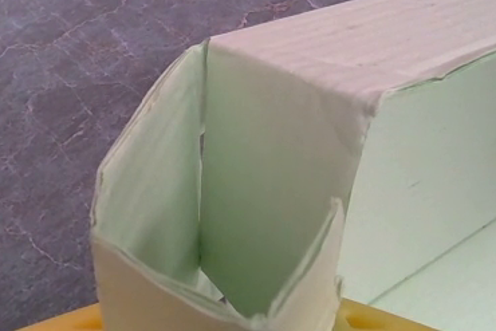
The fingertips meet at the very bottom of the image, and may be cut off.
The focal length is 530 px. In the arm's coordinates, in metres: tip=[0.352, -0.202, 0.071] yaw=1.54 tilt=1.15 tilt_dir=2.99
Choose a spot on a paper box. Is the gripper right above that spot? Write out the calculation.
Paper box: at (429, 110)
Going straight down, the gripper lands at: (228, 321)
Gap right in the image ~ 0.053 m
Gap up in the image ~ 0.058 m
Image right, in the arm's axes = (cos(yaw), sin(yaw)) = (cos(1.54), sin(1.54)) = (0.031, 1.000)
Image up, in the arm's axes = (-sin(yaw), cos(yaw)) = (-1.000, 0.031)
Move = gap right * image right + gap up * image up = 0.053 * (0.031, 1.000) + 0.058 * (-1.000, 0.031) = (-0.056, 0.055) m
Goal = tip + move = (0.352, -0.202) + (-0.056, 0.055) = (0.296, -0.147) m
Length of the move = sqrt((-0.056)**2 + 0.055**2) = 0.078 m
Lined up (within 0.02 m)? 0.078 >= 0.02, so no
